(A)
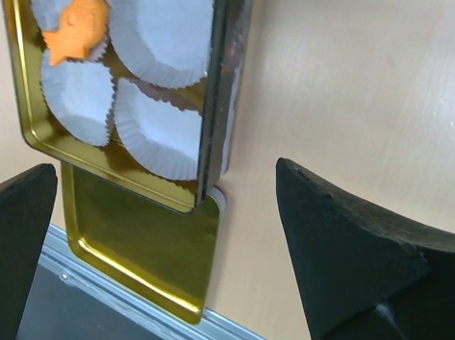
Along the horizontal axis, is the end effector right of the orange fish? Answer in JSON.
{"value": true}
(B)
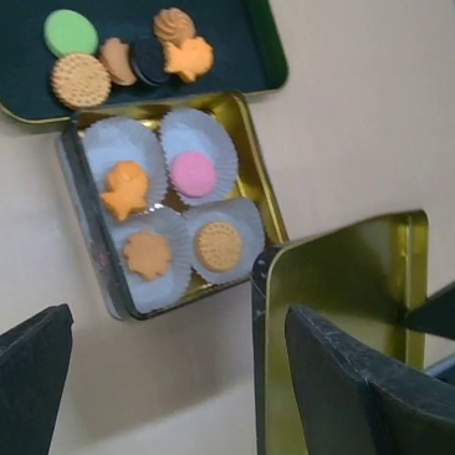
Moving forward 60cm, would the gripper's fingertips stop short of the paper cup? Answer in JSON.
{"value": false}
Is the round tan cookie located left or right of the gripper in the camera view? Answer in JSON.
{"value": "right"}
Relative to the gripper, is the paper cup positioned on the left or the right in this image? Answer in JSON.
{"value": "right"}
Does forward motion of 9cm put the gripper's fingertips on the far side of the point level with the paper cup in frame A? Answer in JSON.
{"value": false}
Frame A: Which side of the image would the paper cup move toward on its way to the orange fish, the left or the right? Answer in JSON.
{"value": "left"}
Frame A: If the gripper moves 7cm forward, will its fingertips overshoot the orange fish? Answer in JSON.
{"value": false}
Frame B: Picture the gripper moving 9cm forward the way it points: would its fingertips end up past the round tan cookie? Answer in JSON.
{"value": false}
